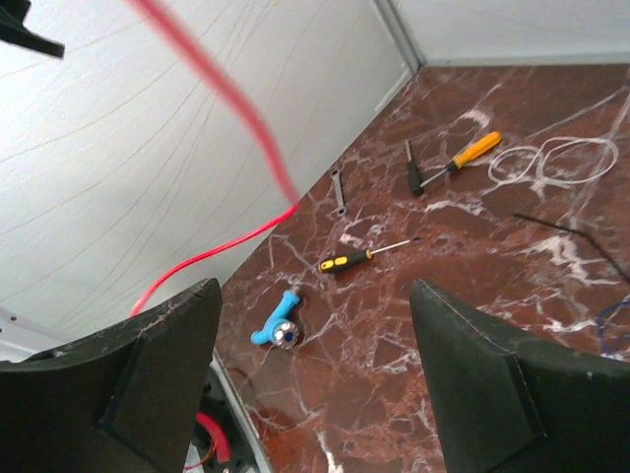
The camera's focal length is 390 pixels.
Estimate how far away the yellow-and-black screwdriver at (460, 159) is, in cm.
55.2
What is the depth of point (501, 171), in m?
0.529
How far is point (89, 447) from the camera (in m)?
0.067
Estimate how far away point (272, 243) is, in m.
0.757
